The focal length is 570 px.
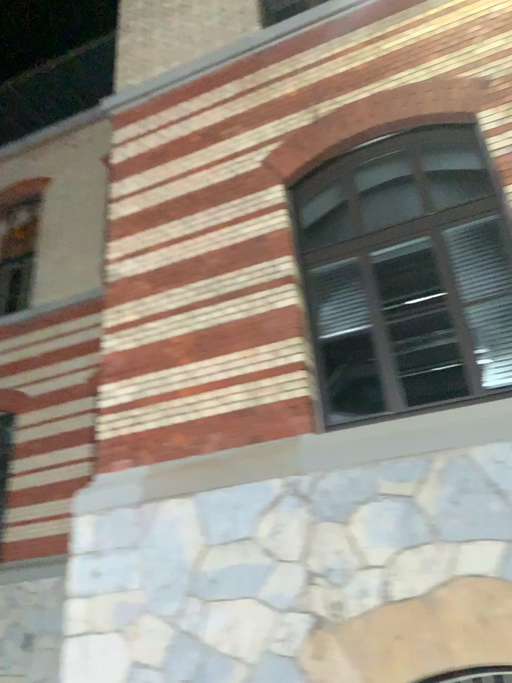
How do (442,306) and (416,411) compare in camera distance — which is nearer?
(416,411)

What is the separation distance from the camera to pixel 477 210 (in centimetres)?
455

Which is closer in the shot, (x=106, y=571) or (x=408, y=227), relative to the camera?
(x=106, y=571)

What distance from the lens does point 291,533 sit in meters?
3.76

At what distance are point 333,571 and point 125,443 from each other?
2.06 m

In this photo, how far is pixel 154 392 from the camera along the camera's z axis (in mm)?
4832

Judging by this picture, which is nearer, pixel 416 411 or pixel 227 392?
pixel 416 411

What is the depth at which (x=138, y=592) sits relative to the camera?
4020 mm

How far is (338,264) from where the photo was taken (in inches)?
192

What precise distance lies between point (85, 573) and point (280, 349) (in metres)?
2.24

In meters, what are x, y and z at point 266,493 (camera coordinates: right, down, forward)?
(0.08, 1.10, 3.93)

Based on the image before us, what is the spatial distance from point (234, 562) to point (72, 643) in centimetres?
140

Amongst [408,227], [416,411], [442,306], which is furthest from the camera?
[408,227]

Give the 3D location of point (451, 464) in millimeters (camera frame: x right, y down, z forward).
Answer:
(1212, 803, 3529)

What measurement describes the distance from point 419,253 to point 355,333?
84cm

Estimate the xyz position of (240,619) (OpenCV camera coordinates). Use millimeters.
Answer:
(-96, 1830, 3668)

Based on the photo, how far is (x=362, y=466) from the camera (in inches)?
147

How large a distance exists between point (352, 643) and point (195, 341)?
2569 millimetres

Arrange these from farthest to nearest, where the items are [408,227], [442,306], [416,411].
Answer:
[408,227] > [442,306] > [416,411]

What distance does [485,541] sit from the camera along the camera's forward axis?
10.7ft

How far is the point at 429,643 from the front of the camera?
10.4ft

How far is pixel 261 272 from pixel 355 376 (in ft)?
3.96

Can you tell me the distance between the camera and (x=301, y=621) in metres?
3.51
